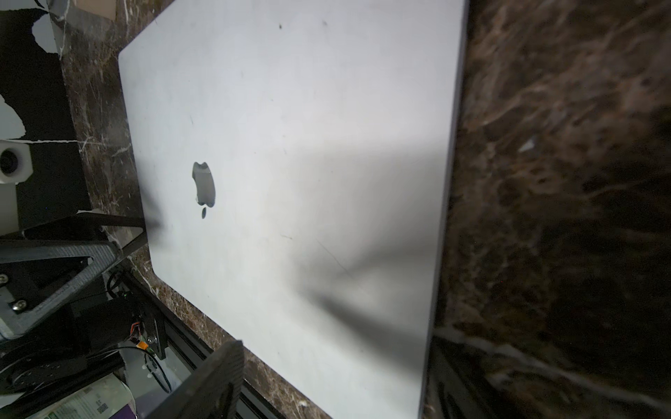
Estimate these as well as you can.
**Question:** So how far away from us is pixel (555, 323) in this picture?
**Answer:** The camera is 7.2 cm from pixel (555, 323).

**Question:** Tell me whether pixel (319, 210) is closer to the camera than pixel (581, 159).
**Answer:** No.

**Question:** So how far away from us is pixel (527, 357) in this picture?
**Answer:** Around 7.8 cm.

